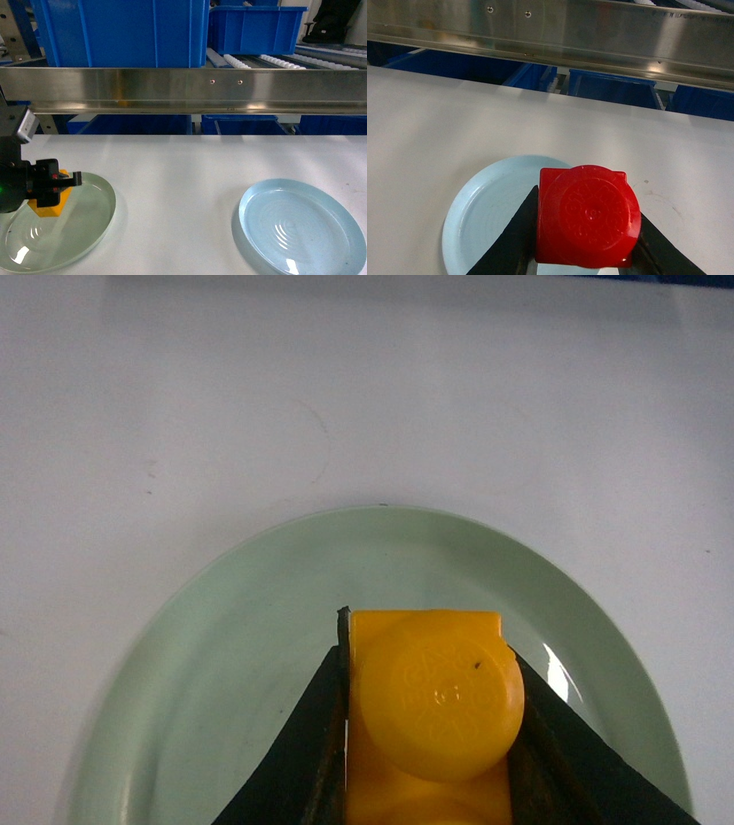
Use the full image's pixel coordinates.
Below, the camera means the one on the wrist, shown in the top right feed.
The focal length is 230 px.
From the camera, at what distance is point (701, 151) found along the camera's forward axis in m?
0.37

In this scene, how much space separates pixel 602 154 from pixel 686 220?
140 millimetres

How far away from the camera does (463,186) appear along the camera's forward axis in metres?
0.30

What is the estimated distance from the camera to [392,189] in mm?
296

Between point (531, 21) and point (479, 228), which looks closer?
point (479, 228)

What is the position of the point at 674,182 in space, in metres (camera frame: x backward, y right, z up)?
(-0.327, 0.170, -0.057)

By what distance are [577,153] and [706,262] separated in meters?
0.20

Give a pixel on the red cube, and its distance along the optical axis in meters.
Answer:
(588, 214), 0.064 meters

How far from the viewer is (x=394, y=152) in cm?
33.9

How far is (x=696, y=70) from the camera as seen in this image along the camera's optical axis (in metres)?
0.34

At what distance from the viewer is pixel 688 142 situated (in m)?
0.38

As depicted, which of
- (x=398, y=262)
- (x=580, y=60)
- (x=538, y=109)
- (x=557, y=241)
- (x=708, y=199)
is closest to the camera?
(x=557, y=241)

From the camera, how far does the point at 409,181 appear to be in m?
0.31

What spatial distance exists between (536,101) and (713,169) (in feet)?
1.04

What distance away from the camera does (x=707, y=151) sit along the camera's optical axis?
37.1cm

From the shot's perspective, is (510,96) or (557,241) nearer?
(557,241)

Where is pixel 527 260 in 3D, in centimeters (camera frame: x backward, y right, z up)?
(-7.0, -0.9, -3.7)

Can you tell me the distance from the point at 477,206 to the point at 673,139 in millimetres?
324
